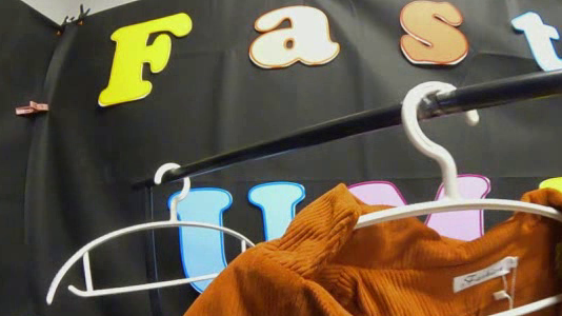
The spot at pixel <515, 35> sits 29.3 in from the camera.
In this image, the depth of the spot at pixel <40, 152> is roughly 33.0 in.
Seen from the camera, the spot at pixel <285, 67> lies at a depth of 33.8 in.
